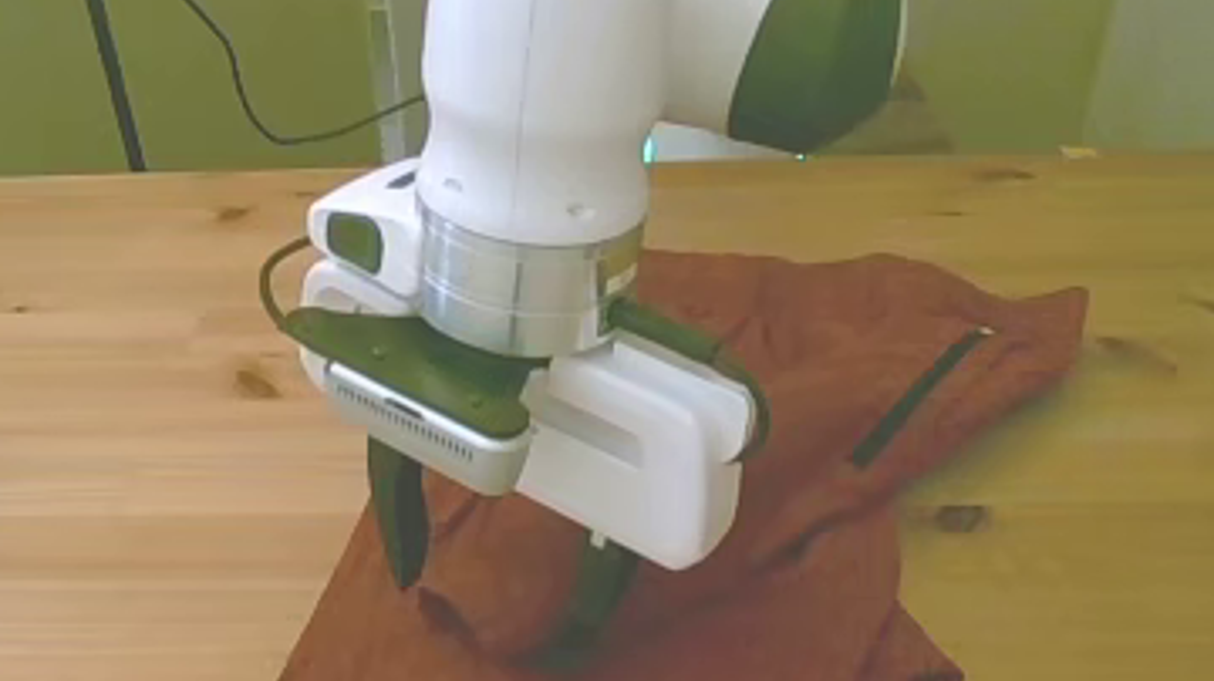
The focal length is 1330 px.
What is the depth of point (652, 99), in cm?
45.5
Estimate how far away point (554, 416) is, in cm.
51.2
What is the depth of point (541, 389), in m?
0.511
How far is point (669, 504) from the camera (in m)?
0.489
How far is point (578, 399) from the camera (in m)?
0.498
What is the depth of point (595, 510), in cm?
51.3
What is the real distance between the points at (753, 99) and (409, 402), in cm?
18.7
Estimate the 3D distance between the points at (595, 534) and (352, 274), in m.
0.142
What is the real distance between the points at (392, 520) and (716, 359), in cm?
19.9
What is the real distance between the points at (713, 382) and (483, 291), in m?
0.088
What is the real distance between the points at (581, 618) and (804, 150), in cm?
21.5
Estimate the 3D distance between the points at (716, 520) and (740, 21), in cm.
18.7
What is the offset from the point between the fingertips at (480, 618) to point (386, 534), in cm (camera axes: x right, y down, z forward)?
-4.3, -3.8, 0.0
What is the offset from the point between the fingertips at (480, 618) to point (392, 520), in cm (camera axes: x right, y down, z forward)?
-3.9, -4.6, -0.7
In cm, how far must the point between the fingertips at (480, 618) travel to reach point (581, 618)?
6.7
